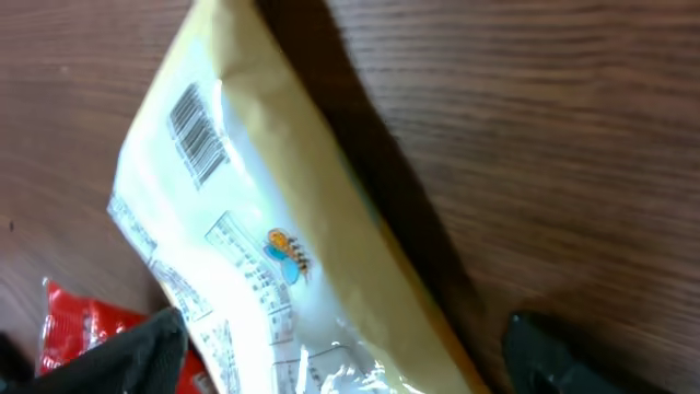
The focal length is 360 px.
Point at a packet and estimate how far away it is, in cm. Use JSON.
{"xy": [283, 219], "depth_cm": 9.0}
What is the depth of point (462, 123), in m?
0.09
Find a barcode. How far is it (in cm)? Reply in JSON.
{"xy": [197, 138], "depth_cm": 9.9}
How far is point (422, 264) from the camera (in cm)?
10.6
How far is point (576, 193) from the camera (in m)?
0.08
